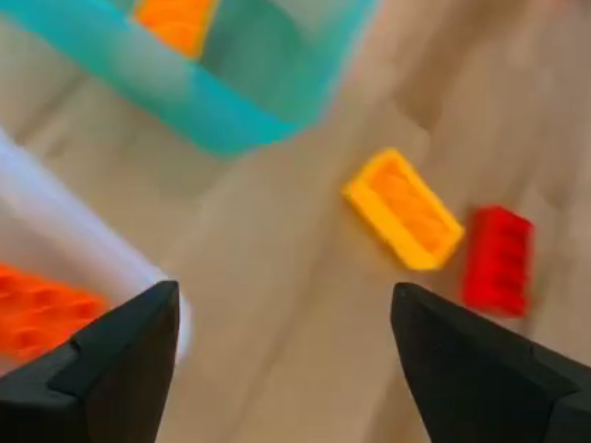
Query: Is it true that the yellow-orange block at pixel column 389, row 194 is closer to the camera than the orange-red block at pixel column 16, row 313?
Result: no
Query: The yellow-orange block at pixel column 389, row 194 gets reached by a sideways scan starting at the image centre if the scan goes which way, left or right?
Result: right
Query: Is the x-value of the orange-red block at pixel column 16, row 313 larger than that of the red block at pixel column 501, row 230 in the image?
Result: no
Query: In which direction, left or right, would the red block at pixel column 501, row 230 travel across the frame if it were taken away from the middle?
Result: right
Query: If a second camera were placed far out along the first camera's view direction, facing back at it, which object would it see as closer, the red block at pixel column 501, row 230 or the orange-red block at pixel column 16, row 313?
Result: the red block
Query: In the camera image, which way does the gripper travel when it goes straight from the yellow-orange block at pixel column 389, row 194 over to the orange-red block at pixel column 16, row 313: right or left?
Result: left
